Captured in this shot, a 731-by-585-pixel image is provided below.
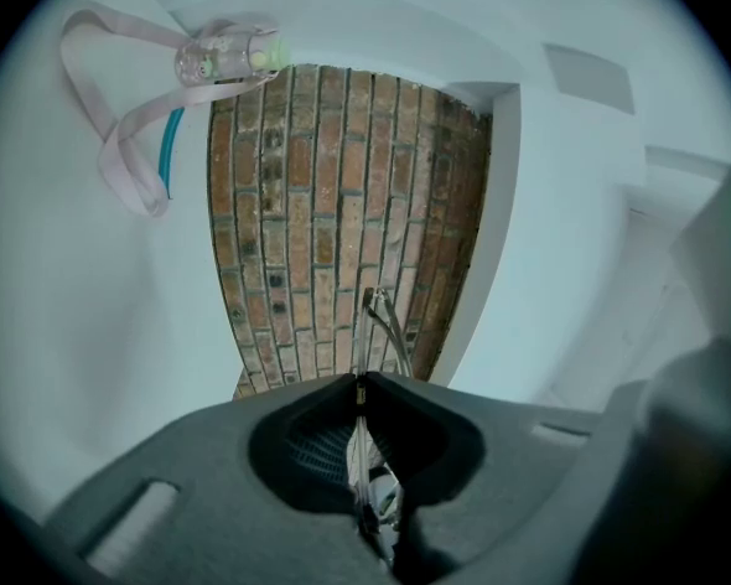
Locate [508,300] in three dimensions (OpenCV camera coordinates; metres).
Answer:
(0.414, 0.026, 0.468)

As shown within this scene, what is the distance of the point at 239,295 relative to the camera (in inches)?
17.03

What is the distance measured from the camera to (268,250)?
40.6cm

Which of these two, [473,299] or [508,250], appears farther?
[473,299]

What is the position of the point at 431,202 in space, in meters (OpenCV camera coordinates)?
(0.178, -0.239, 0.454)

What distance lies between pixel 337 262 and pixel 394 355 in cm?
41.4

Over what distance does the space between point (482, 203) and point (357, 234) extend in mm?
400

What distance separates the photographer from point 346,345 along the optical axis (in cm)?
59.0

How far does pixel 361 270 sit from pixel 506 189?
1.375ft

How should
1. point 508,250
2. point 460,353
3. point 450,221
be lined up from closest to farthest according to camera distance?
point 508,250 < point 450,221 < point 460,353

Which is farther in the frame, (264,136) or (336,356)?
(336,356)

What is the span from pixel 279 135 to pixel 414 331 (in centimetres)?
68.1

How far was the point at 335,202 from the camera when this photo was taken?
39.9 centimetres

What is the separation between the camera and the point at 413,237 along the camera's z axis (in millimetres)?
485

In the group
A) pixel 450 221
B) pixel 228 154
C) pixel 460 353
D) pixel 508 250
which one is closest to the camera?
pixel 228 154

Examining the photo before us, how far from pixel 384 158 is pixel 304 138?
18.8cm

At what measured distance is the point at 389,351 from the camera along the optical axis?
0.657 meters

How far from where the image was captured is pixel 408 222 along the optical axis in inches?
18.24

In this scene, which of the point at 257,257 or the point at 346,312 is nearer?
the point at 257,257

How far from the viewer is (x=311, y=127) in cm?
31.2

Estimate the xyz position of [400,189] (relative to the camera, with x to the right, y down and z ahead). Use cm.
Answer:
(8.8, -25.5, 42.0)

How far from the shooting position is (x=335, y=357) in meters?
0.604

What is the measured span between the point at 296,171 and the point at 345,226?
0.544ft
